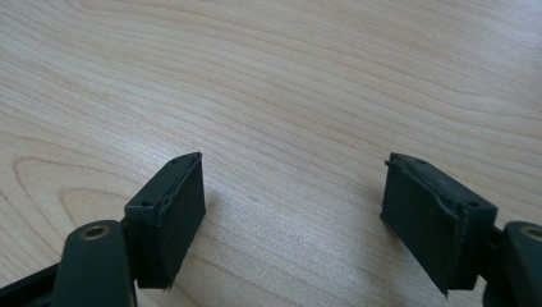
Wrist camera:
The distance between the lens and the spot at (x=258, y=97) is 0.131 m.
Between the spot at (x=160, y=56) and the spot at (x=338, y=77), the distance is 0.093 m.
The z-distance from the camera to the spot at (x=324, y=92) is 0.133 m.
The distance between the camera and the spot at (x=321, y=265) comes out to 0.095 m.
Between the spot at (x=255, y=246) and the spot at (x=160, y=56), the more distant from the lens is the spot at (x=160, y=56).
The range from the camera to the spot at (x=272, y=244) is 0.099 m.
